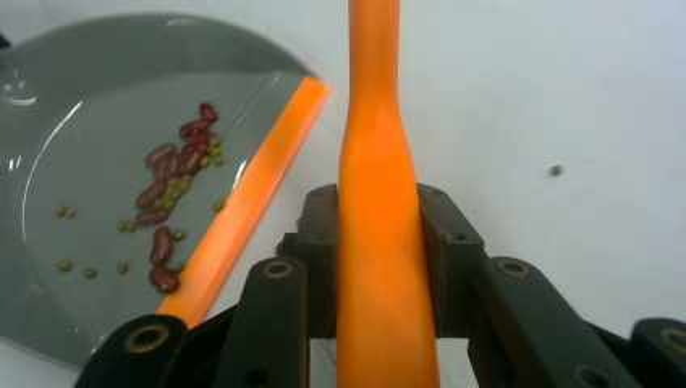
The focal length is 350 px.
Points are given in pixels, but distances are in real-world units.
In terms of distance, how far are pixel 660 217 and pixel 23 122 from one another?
0.347 meters

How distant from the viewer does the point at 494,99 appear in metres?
0.206

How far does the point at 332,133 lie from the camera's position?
19.7 cm

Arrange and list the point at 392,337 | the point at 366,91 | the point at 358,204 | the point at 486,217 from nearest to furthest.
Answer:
the point at 392,337 < the point at 358,204 < the point at 366,91 < the point at 486,217

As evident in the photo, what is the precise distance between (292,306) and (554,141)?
0.605 ft

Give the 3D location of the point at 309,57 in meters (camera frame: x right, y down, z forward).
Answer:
(-0.021, -0.089, 0.229)

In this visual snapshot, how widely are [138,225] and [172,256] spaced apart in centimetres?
2.6

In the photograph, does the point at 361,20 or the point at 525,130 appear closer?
the point at 361,20

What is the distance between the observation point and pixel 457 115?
0.657 ft

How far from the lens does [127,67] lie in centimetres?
23.0

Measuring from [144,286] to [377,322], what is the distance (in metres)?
0.127

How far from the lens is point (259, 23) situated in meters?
0.249

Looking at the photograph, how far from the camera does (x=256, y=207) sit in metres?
0.172

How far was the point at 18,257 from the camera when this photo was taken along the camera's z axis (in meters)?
0.165

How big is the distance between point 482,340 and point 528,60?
0.684 ft

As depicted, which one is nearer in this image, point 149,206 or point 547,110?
point 149,206

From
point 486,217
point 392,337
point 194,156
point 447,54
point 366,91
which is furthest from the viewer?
point 447,54

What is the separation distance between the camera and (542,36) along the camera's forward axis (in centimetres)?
23.3

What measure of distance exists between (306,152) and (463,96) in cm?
9.9

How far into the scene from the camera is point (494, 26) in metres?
0.240

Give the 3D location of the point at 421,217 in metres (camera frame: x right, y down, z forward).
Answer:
(0.020, 0.006, 0.091)

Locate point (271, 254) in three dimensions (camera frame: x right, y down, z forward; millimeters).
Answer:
(-33, 28, 162)

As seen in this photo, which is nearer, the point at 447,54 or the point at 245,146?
the point at 245,146
